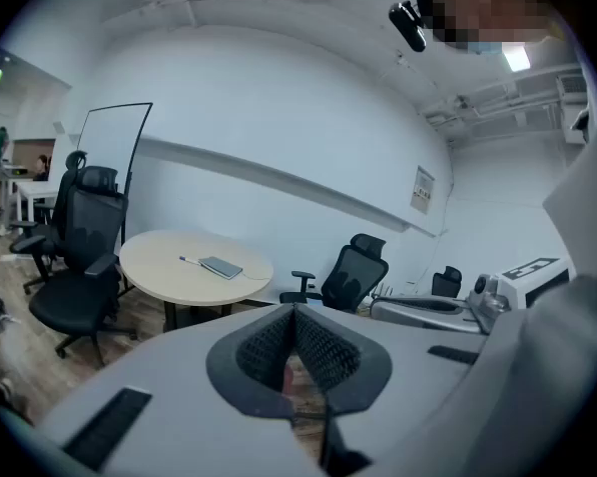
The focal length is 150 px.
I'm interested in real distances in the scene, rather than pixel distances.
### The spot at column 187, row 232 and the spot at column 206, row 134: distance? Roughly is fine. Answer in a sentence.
My estimate is 3 ft.

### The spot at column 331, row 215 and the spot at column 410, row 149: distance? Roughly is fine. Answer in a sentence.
My estimate is 4 ft.

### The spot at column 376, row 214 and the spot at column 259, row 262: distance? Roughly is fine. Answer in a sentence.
My estimate is 5 ft.

